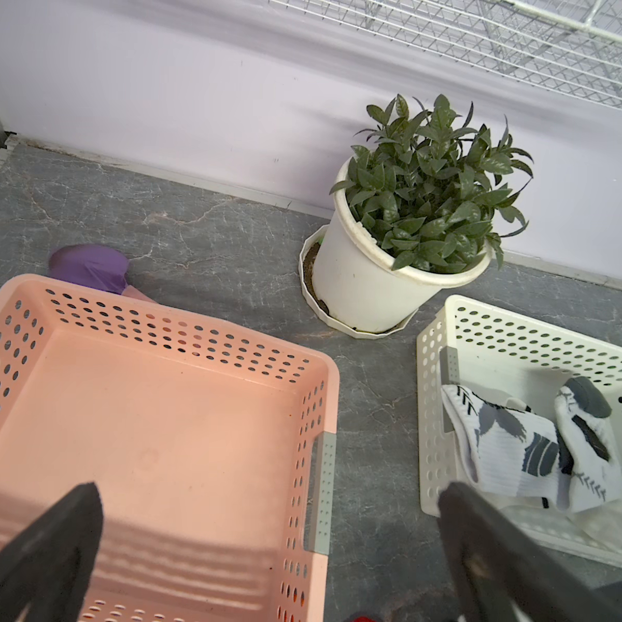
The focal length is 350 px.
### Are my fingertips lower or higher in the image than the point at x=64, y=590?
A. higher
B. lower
A

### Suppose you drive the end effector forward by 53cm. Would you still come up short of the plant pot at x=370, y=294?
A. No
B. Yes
A

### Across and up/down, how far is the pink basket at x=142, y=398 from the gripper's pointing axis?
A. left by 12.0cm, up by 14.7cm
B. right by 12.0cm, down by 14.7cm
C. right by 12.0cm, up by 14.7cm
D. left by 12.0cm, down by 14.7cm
D

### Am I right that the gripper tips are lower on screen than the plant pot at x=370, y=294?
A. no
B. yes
B

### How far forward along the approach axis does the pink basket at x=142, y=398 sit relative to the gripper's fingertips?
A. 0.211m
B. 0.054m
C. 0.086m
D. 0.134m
A

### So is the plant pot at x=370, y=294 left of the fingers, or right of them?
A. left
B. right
B

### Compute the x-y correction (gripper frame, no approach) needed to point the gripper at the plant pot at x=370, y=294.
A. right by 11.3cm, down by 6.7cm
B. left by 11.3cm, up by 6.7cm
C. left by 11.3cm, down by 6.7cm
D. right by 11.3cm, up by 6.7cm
A

